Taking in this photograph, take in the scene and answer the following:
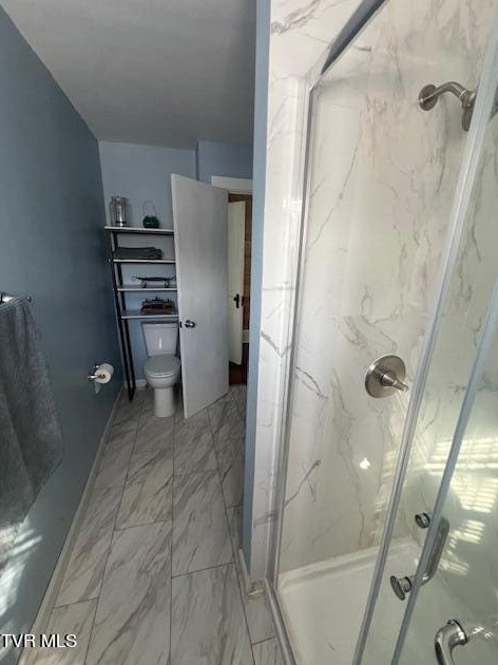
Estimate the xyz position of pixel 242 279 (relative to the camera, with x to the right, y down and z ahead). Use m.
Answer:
(-0.08, -0.65, 3.37)

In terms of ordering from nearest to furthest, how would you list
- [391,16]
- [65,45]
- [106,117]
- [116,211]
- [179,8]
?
[391,16] → [179,8] → [65,45] → [106,117] → [116,211]

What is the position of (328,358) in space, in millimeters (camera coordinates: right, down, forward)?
(291, 94, 1002)

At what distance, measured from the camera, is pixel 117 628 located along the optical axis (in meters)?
1.09

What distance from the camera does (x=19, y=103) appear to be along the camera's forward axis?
3.76 feet

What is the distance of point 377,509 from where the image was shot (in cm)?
123

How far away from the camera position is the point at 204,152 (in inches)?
93.1

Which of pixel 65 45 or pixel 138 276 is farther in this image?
pixel 138 276

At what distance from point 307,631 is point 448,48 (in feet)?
6.75

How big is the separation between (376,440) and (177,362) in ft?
6.05

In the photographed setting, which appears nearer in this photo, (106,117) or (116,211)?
(106,117)

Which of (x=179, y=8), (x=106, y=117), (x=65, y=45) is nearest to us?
(x=179, y=8)

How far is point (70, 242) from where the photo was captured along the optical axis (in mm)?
1631

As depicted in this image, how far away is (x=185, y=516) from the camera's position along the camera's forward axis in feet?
5.10

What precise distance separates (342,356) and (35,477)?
112 cm

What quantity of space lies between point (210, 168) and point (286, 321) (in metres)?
2.11

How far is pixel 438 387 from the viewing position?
0.78 metres

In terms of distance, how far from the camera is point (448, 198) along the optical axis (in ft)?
2.87

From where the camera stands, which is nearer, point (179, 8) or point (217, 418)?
point (179, 8)

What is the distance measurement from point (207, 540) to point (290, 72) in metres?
1.94

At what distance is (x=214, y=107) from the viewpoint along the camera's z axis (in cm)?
178

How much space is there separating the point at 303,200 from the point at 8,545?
1.29 meters

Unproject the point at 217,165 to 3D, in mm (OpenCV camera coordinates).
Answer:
(-276, -1485, 2436)
